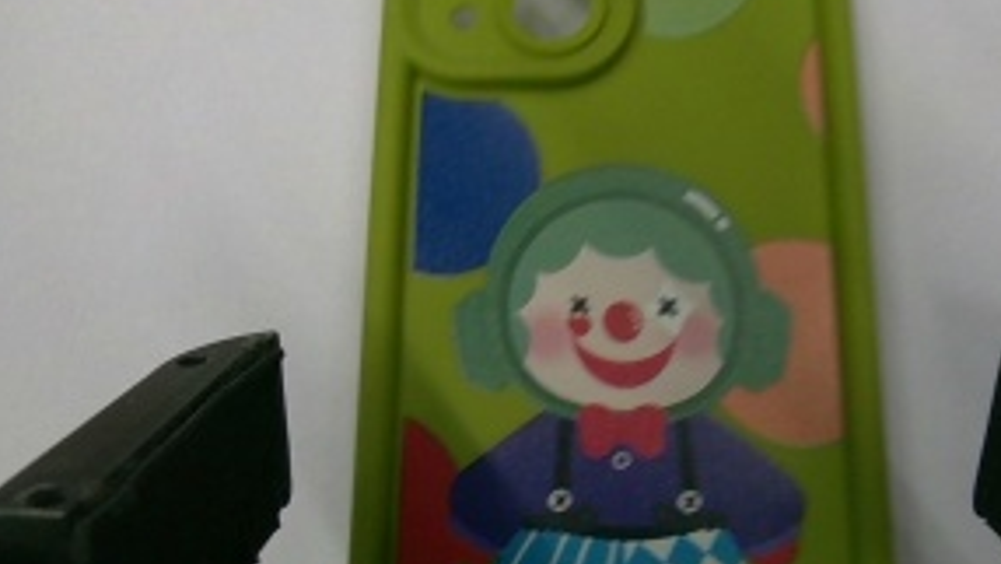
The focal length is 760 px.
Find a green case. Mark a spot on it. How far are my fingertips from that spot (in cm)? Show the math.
Where the fingertips would meet: at (616, 352), depth ~ 11.2 cm
Green case: at (621, 551), depth ~ 10.6 cm
Forward = object depth - fingertip depth = 10.6 - 11.2 = -0.6 cm
Right of the fingertips ~ 0.0 cm
Down from the fingertips ~ 2.7 cm
Total distance = sqrt(forward**2 + right**2 + down**2) = sqrt((-0.6)**2 + 0.0**2 + 2.7**2) = 2.8 cm
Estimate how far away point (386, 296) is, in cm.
11.5
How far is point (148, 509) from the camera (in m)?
0.062
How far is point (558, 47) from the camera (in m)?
0.120
